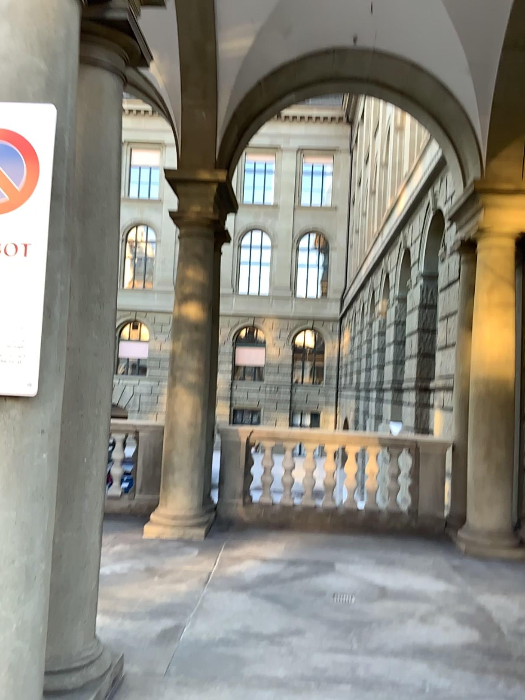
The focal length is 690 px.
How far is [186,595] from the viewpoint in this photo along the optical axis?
468 cm

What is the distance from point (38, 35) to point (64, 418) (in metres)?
1.54

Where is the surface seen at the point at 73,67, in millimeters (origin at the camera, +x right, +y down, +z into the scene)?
(-728, -1093, 2629)

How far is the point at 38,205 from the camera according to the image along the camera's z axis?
2.36 metres

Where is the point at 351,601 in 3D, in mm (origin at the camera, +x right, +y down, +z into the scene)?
(602, 1712, 4693)

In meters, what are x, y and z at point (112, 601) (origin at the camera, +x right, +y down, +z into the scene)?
(-0.96, 1.61, 4.44)

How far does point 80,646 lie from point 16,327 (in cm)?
162

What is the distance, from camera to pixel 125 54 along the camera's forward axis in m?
3.25

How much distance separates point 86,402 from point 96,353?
220mm

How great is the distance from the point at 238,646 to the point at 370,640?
0.77 meters

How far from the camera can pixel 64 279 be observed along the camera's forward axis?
2931 mm

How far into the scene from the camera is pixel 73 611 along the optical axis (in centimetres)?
309

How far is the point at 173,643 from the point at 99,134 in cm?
269

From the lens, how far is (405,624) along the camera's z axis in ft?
14.0

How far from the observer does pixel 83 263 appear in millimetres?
3068

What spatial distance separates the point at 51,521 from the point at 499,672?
2457mm

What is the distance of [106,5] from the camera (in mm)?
2928

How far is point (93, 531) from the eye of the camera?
124 inches
